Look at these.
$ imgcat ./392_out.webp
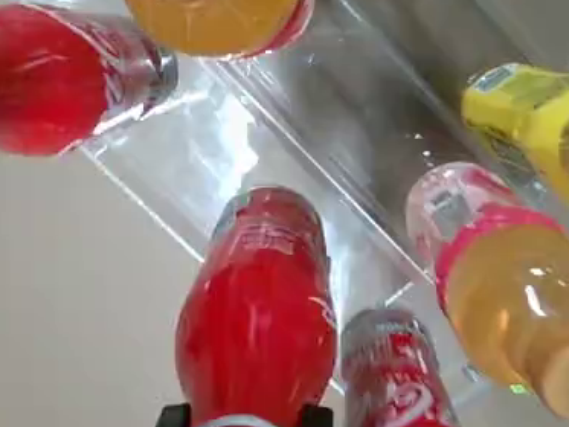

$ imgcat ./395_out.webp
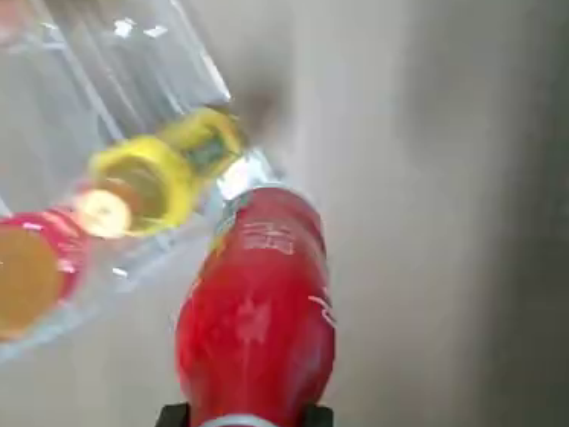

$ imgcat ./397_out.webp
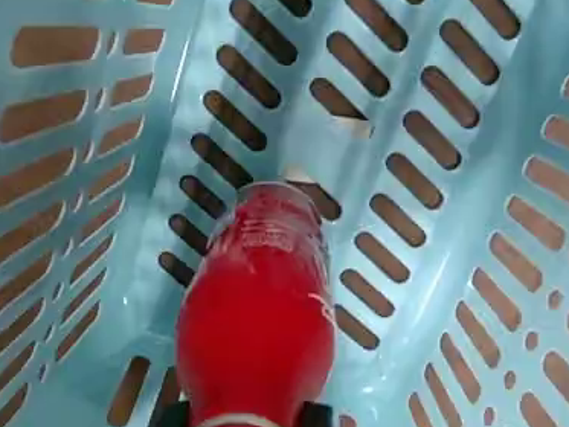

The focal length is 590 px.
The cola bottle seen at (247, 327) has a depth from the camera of 16 cm.
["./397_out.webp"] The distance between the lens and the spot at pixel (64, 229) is 22 cm.
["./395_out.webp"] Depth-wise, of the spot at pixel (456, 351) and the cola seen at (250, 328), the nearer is the cola seen at (250, 328).
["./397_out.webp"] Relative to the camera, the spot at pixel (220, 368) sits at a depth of 15 cm.
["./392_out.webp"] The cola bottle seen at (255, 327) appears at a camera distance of 16 cm.
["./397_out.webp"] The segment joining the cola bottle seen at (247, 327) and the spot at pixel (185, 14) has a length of 16 cm.
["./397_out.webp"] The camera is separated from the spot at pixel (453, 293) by 31 cm.
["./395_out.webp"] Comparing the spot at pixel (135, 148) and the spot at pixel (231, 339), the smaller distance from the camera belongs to the spot at pixel (231, 339).
